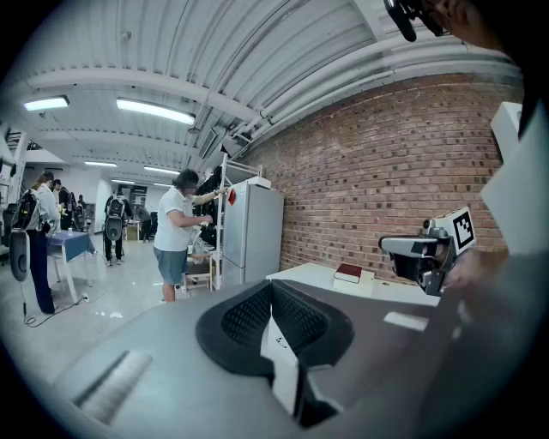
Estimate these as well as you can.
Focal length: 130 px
How much distance separates the camera from the spot at pixel (253, 254)? Roughly is fine. Spell it out.
=> one hundred twenty-eight centimetres
the camera and the spot at pixel (251, 231) more than 68 centimetres apart? Write 1 for yes and 0 for no.
=> 1
Where in the image can you see a desk?
=> (317, 275)
